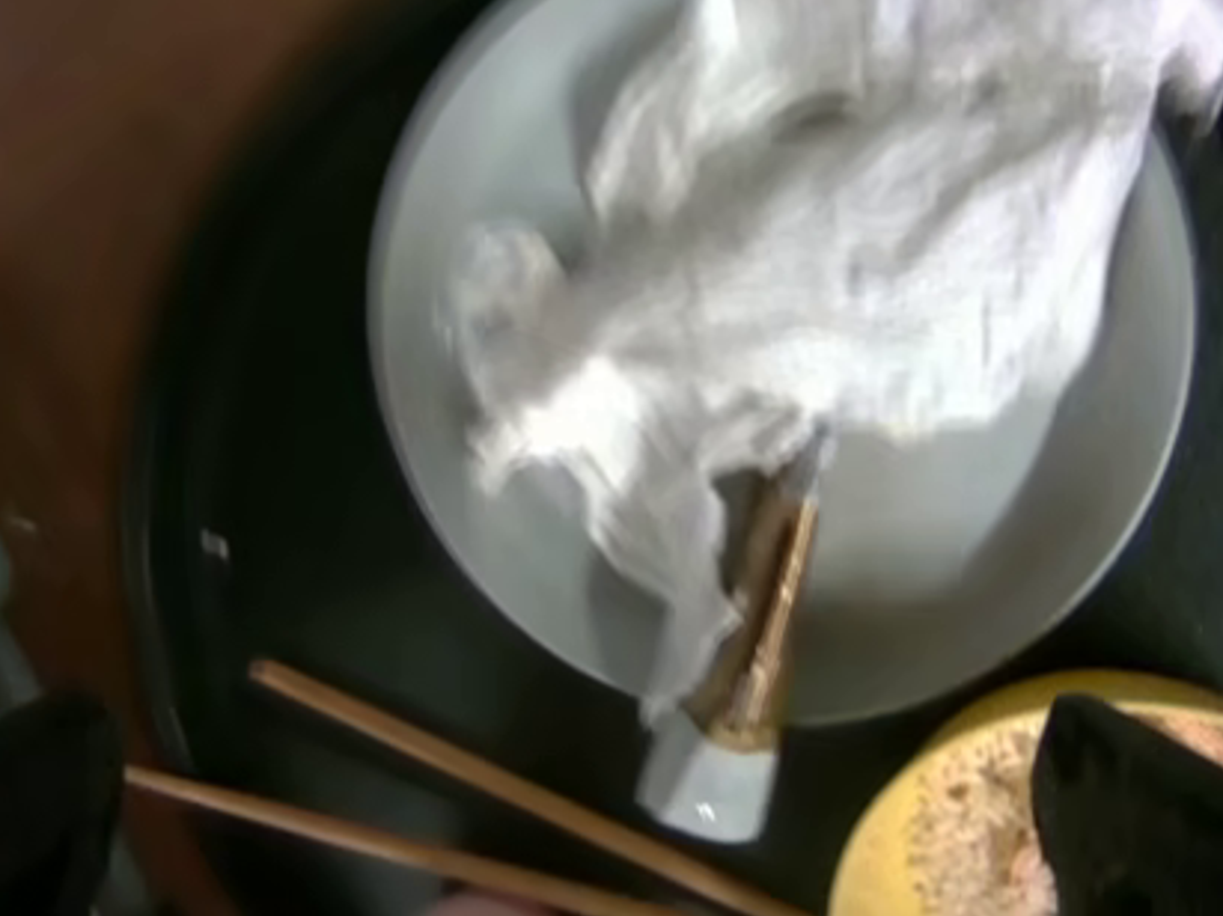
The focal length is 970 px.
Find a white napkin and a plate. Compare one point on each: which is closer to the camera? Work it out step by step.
White napkin: pixel (867, 153), depth ≈ 19.0 cm
Plate: pixel (974, 530), depth ≈ 22.6 cm
Comparison: 19.0 < 22.6
Closer to the camera: white napkin
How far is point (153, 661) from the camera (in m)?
0.310
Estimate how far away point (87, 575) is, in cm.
34.6
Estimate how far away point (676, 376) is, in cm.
20.0
